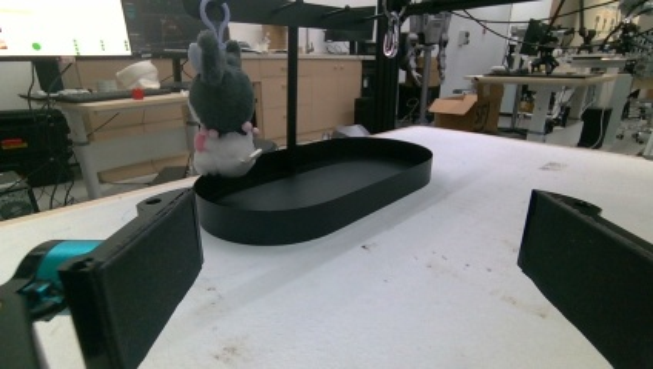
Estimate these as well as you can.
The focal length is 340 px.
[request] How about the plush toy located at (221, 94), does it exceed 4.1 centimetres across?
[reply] Yes.
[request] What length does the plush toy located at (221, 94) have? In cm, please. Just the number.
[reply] 11.8
